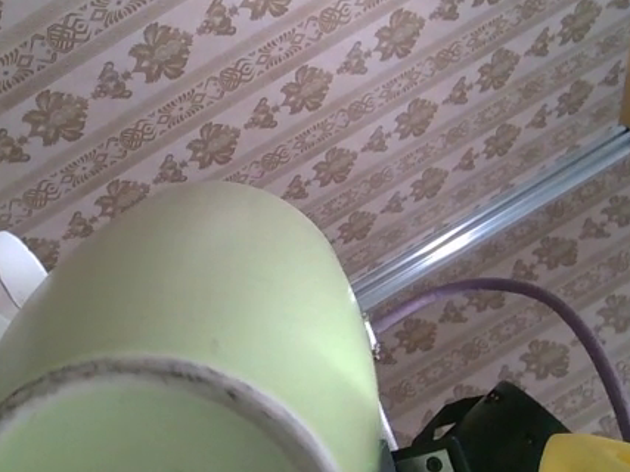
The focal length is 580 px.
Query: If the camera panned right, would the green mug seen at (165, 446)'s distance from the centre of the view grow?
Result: yes
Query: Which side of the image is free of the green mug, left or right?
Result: right
